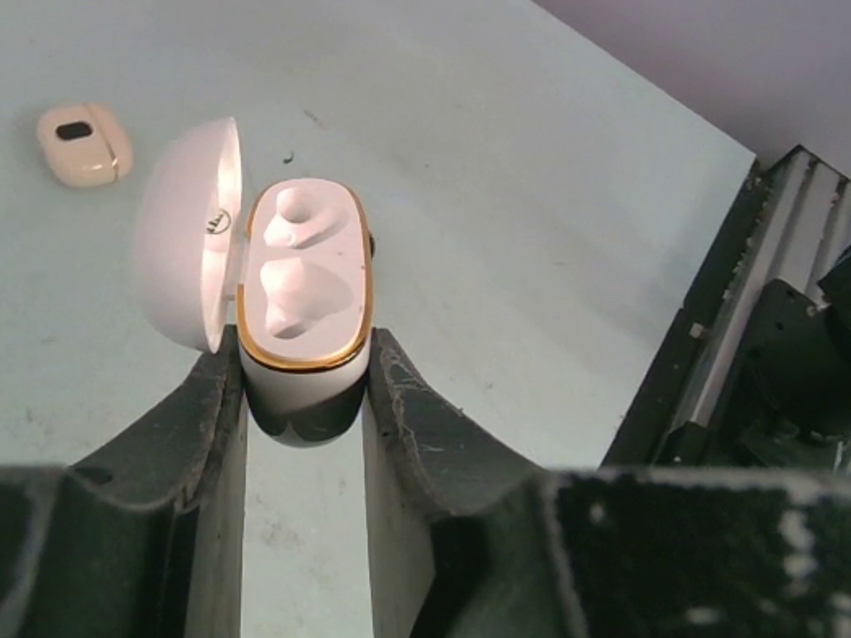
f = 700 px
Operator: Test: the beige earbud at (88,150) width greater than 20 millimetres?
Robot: yes
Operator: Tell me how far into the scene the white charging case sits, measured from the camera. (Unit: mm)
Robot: The estimated depth of the white charging case from the camera is 123 millimetres.
